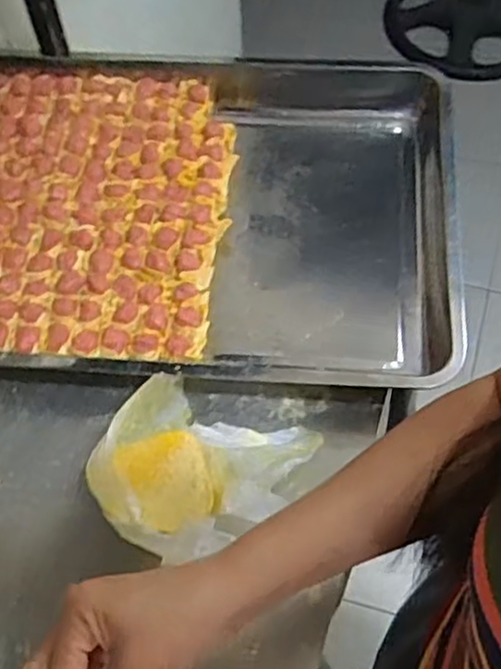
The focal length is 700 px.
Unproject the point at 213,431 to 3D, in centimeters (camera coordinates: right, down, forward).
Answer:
(-3.0, 8.3, 57.6)

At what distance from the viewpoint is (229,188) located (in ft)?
2.391

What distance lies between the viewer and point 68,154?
74.9 cm

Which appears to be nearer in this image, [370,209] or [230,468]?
[230,468]

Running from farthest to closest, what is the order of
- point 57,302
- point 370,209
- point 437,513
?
1. point 370,209
2. point 57,302
3. point 437,513

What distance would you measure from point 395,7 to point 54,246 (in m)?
1.860

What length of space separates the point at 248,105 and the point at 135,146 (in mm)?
141

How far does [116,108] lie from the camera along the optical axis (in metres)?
0.775

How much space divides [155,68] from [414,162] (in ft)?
0.975

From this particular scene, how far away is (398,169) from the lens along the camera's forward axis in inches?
30.21

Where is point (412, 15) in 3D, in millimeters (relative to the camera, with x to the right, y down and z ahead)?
(480, -924, 2159)

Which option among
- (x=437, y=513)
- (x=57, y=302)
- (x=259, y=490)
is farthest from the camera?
(x=57, y=302)

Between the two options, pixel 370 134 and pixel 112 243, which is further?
pixel 370 134

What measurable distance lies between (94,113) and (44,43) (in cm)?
10.9

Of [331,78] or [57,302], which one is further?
[331,78]

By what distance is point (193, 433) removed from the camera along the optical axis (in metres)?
0.566

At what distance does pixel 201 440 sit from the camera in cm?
56.6

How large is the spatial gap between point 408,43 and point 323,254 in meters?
1.742

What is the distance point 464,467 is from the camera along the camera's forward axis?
0.364 meters

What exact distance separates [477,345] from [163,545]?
1289 millimetres

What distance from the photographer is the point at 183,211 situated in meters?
0.701

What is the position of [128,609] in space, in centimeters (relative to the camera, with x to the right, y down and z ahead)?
(-6.0, 13.5, 33.0)

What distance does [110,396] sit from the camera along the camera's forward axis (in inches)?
24.90
